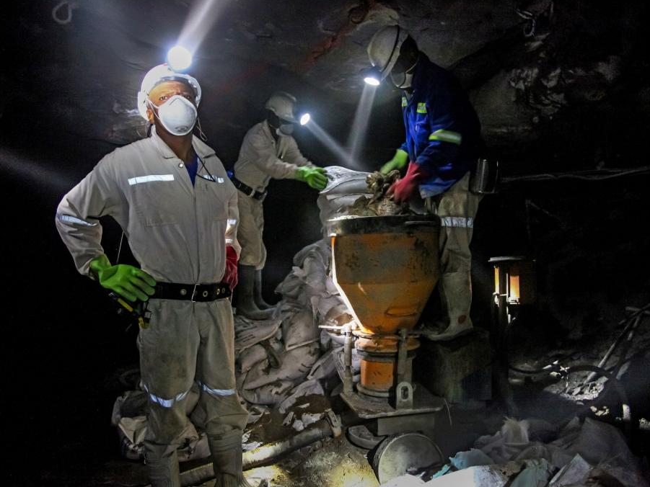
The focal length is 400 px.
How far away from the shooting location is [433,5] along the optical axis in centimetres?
343

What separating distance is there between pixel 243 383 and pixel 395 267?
2.01 metres

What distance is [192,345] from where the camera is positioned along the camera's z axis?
2.04 m

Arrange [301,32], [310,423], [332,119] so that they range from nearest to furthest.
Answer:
[310,423]
[301,32]
[332,119]

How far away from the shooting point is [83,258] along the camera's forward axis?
2017mm

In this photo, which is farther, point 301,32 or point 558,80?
point 301,32

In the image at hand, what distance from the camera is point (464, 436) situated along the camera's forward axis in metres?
2.76

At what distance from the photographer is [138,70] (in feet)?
13.7

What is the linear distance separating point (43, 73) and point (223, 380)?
375cm

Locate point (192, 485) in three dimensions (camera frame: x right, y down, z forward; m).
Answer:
(-0.83, 1.53, 2.52)

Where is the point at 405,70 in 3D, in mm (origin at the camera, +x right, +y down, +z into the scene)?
(575, -1241, 2835)

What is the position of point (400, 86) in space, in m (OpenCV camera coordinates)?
(0.56, -1.16, 2.93)

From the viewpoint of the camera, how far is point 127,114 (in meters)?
4.50

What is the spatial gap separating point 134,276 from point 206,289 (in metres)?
0.35

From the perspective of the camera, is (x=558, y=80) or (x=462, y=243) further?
(x=558, y=80)

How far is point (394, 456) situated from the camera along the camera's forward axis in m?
2.42

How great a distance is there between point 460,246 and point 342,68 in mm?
2798

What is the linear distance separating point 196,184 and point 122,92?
2.92 meters

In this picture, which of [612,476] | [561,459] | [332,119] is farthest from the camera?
[332,119]

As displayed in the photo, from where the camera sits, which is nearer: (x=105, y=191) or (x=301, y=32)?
(x=105, y=191)

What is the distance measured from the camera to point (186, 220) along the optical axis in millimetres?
2064

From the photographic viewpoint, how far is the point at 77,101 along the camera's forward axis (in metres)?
4.31

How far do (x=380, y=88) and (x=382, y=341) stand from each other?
141 inches
